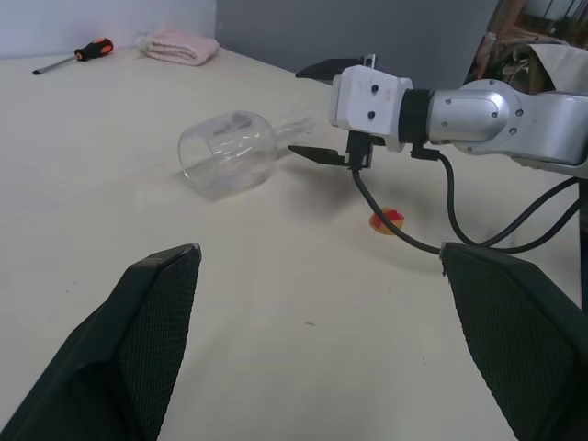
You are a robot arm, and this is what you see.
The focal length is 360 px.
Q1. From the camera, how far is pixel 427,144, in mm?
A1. 428 mm.

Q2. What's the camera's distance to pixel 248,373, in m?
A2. 0.20 m.

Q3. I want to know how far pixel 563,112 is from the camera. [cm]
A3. 25 cm.

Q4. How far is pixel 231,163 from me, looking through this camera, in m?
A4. 0.35 m.

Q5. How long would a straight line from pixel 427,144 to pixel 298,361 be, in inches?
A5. 12 in.

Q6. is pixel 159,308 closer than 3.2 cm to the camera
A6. No.

